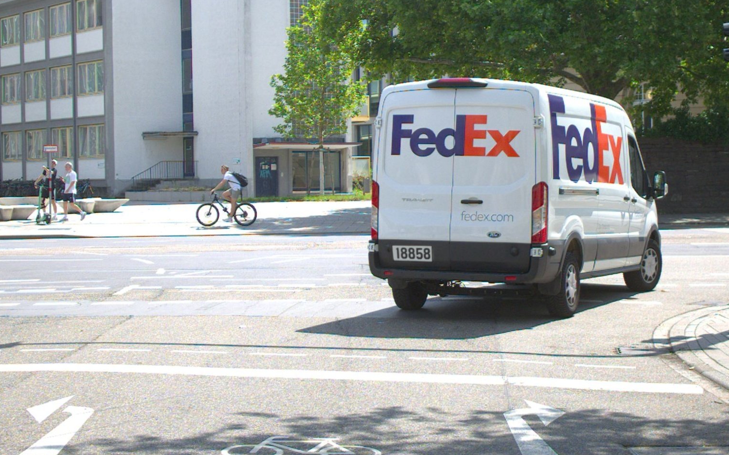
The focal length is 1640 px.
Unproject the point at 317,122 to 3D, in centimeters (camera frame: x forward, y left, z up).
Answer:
(6555, 187, 415)

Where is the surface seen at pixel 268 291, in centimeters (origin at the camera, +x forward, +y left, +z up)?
(2120, 125, -82)

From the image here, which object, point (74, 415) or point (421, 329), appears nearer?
point (74, 415)

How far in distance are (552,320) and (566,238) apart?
3.12ft

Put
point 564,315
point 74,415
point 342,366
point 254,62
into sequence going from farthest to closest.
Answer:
point 254,62
point 564,315
point 342,366
point 74,415

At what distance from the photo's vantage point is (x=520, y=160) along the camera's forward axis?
55.0ft

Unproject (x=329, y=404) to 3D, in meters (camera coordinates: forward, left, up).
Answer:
(11.20, 0.24, -1.20)

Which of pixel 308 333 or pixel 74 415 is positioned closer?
pixel 74 415

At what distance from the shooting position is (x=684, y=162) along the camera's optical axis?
161 ft

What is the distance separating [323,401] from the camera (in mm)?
11263

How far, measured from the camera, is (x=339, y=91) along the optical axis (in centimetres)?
6546

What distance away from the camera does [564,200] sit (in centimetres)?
1694

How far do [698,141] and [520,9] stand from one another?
338 inches

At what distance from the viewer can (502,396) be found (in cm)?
1165

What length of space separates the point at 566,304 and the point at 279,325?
307cm

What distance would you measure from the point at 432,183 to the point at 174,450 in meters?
8.22

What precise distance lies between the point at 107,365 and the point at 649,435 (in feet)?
16.6

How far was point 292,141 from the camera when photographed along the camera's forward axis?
77036mm

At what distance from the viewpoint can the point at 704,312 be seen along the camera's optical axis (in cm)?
1855

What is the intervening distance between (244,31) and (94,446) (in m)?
70.4

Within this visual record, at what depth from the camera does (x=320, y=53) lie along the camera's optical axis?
6448 cm

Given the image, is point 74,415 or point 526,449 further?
point 74,415

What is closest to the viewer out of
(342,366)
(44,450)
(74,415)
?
(44,450)
